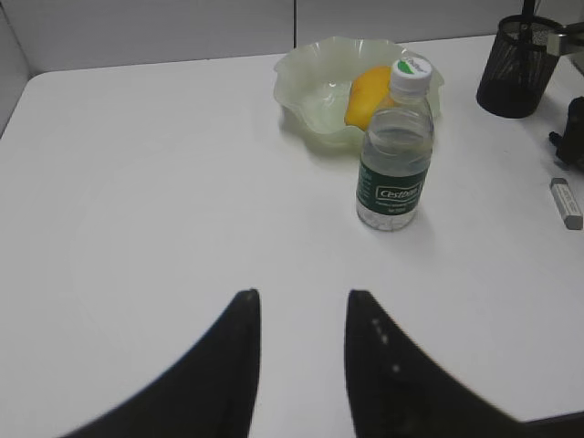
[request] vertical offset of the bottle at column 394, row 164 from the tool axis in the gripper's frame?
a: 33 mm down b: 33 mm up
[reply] a
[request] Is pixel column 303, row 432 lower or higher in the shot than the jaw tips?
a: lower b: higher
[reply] a
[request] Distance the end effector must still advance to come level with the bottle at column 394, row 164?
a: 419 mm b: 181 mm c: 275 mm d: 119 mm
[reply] c
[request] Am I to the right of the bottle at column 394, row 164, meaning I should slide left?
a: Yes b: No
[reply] b
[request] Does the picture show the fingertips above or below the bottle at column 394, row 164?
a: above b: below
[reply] b
